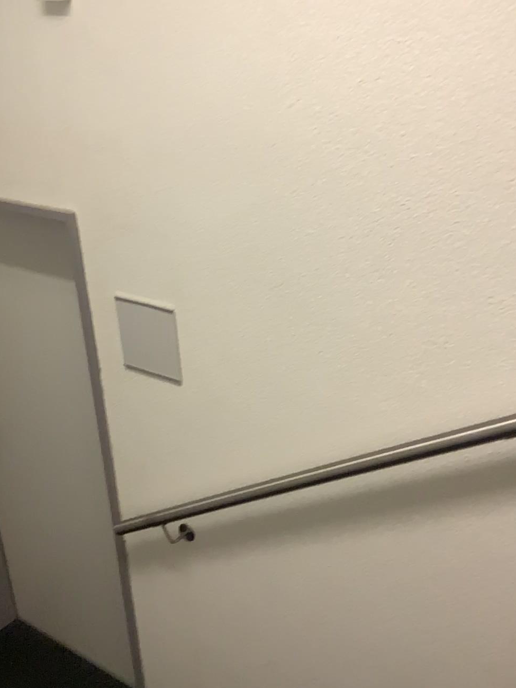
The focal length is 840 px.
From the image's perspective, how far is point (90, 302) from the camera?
7.75ft

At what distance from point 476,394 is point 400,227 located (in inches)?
15.0

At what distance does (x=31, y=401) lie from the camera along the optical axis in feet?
9.87

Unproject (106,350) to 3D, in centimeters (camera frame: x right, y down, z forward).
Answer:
(-43, 2, 238)

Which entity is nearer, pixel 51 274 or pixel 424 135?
pixel 424 135

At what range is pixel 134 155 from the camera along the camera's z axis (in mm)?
2045

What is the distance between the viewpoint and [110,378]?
2.43 metres

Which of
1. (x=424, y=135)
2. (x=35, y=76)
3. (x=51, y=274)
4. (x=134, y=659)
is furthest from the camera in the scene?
(x=134, y=659)

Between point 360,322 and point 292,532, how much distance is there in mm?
694

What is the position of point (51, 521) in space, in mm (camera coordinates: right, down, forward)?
(-803, 687, 3249)

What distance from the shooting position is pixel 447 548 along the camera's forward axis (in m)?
1.97

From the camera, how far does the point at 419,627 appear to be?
2118 millimetres

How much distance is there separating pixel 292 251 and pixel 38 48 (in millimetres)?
860

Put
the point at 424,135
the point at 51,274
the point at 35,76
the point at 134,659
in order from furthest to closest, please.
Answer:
the point at 134,659 > the point at 51,274 > the point at 35,76 > the point at 424,135

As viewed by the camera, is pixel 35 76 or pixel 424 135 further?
pixel 35 76

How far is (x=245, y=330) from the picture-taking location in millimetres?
2062

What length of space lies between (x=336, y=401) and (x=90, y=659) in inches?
79.4

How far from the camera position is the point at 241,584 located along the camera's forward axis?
8.11 ft

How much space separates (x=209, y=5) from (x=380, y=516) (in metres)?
1.24

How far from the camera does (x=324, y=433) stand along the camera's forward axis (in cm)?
205

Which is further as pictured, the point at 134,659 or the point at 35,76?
the point at 134,659

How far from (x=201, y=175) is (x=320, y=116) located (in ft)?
1.18

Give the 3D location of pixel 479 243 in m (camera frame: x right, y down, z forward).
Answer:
(0.42, -0.19, 1.62)
